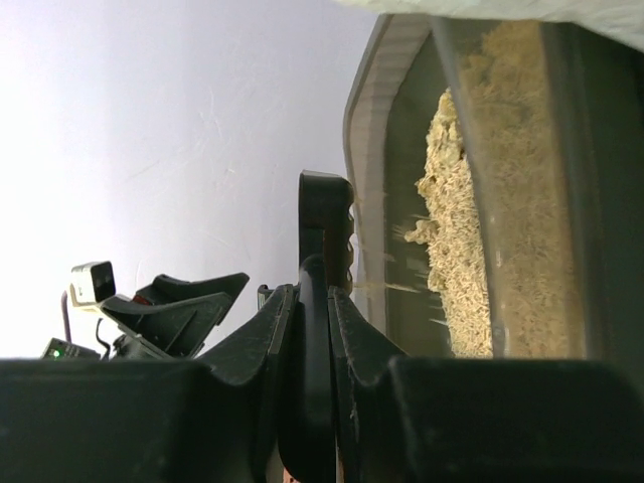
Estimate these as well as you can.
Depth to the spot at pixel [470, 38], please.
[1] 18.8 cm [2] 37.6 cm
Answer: [1] 18.8 cm
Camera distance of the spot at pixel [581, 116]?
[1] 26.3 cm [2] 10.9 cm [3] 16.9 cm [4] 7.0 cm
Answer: [3] 16.9 cm
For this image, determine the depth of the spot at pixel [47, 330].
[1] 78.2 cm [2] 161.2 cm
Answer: [1] 78.2 cm
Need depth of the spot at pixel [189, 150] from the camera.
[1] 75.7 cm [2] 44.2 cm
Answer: [1] 75.7 cm
